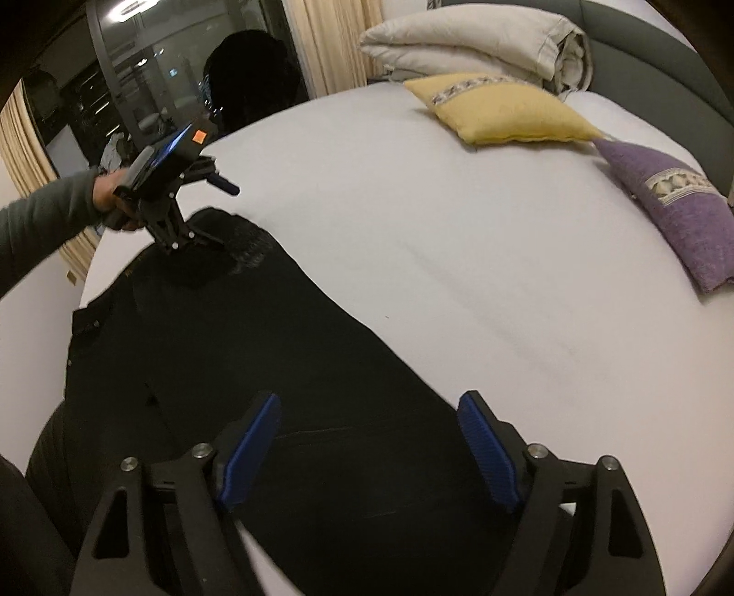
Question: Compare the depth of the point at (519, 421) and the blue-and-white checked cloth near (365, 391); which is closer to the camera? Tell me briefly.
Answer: I don't see any blue-and-white checked cloth in this image.

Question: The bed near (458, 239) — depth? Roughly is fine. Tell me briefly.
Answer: From the lens, the bed near (458, 239) is about 31 centimetres away.

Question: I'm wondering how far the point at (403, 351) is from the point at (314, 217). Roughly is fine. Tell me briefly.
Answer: The distance of the point at (314, 217) from the point at (403, 351) is about 23 centimetres.

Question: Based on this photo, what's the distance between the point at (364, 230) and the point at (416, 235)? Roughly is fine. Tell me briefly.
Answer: Straight-line distance, the point at (364, 230) to the point at (416, 235): 7 centimetres.

